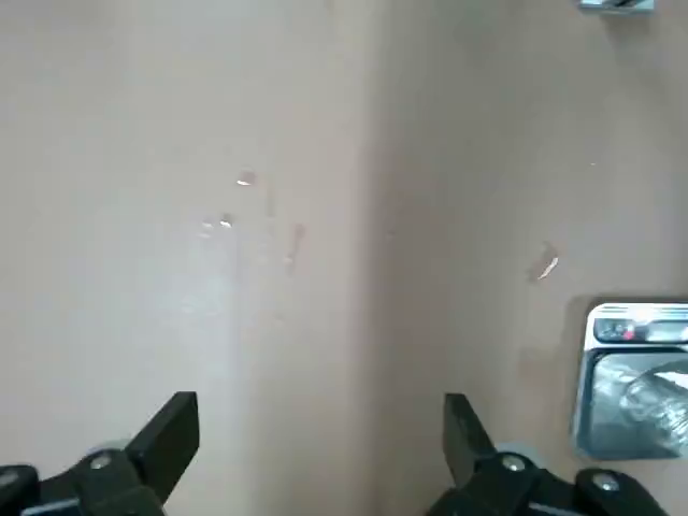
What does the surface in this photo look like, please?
It is a smooth, glossy beige-grey surface with a few small marks and soft reflections.
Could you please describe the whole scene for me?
Two black gripper fingers reach in from the bottom edge over a mostly empty, glossy beige-grey surface with a few marks on it. On the right is a silver device with a small control panel and a clear, shiny object on top, and part of another metallic item shows at the top right edge.
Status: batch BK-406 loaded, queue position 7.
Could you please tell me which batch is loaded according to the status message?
The loaded batch is BK-406.
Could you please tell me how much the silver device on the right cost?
I'm sorry, but the photo doesn't show what the device cost, so I can't tell.
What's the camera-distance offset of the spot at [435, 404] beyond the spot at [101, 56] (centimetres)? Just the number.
8.4
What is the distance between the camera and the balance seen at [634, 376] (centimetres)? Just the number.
51.2
